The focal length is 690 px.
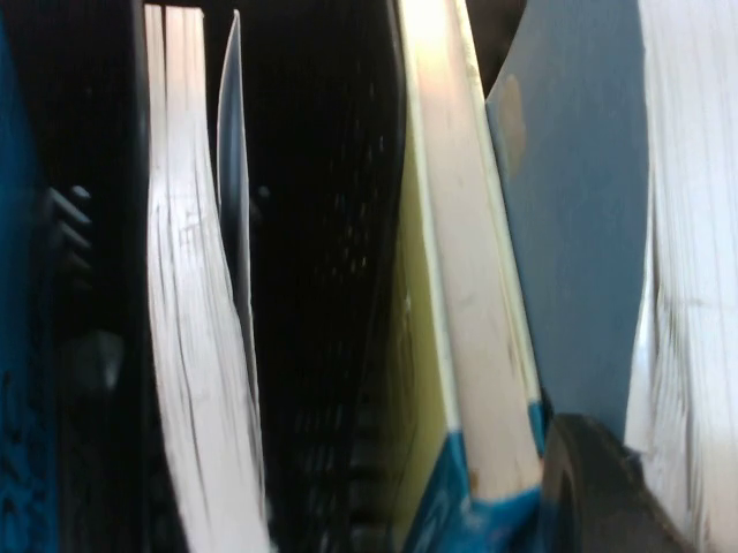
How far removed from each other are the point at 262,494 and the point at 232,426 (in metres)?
0.015

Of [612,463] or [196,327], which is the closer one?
[612,463]

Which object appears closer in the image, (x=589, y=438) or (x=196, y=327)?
(x=589, y=438)

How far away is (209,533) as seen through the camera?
0.134 metres

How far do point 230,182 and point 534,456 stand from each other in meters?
0.102

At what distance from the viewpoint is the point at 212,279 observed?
16.2 centimetres

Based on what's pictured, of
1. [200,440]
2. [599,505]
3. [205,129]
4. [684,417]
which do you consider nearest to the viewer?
[599,505]

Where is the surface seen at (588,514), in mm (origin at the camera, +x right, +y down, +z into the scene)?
(25, 26, 79)

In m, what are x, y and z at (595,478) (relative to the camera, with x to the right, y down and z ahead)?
(0.029, 0.024, 0.087)

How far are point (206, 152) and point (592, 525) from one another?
0.461 ft

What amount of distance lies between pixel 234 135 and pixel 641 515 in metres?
0.149

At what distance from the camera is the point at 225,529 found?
0.442ft

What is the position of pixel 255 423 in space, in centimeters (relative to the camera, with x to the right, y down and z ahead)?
(-2.3, 2.9, 14.8)

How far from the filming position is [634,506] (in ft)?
0.264

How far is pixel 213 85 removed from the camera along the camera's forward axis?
0.199 meters

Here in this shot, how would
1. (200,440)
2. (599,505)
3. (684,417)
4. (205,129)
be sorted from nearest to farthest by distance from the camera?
(599,505) < (684,417) < (200,440) < (205,129)

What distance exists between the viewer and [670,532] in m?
0.075

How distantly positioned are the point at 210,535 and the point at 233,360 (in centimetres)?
3.6

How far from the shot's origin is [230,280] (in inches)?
6.44

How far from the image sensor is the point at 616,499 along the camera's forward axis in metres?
0.082

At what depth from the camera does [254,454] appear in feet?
0.470

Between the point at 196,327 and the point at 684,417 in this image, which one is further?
the point at 196,327
